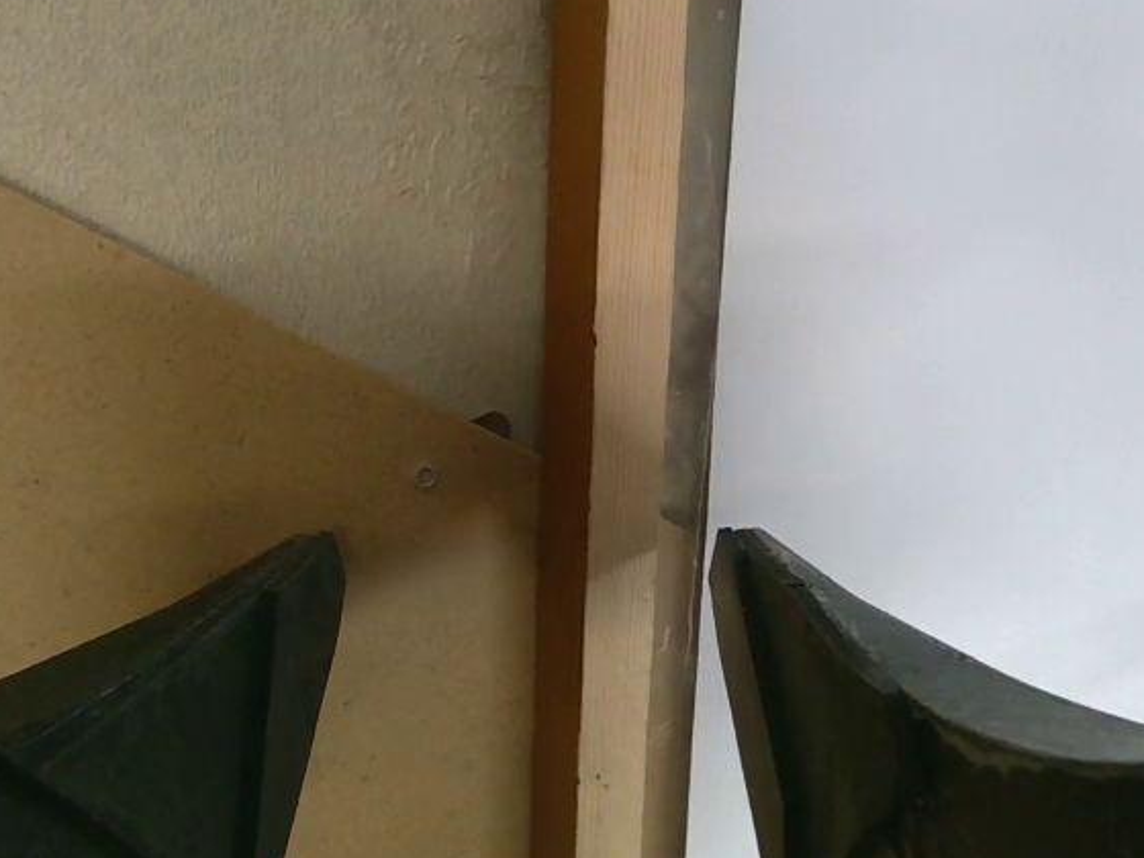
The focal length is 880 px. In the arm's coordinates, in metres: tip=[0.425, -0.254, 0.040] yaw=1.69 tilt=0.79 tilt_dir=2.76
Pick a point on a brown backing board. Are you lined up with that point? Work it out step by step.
Brown backing board: at (17, 434)
Spot straight below the gripper: (488, 518)
Gap right in the picture ≈ -0.074 m
Gap up in the picture ≈ 0.023 m
Picture right, in the arm's axes = (cos(yaw), sin(yaw)) = (cos(1.69), sin(1.69)) = (-0.119, 0.993)
Picture up, in the arm's axes = (-sin(yaw), cos(yaw)) = (-0.993, -0.119)
Move = gap right · picture right + gap up · picture up = -0.074 · (-0.119, 0.993) + 0.023 · (-0.993, -0.119) = (-0.014, -0.076) m
Target = tip + move = (0.425, -0.254) + (-0.014, -0.076) = (0.411, -0.330) m
Distance to move = √((-0.014)² + (-0.076)²) = 0.077 m
Lined up (within 0.02 m)? 0.077 ≥ 0.02, so no
